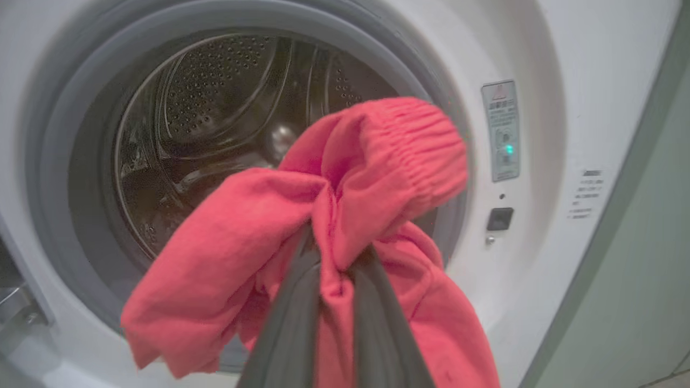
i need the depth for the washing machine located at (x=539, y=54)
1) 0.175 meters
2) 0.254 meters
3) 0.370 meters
1
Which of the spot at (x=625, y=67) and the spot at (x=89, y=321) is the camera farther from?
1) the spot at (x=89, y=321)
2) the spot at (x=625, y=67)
1
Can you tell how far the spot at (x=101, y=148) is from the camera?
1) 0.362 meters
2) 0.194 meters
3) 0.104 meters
2
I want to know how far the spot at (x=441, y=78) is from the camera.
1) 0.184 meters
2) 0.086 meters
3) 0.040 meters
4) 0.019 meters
1
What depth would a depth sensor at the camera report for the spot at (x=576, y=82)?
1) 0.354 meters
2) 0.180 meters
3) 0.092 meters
2
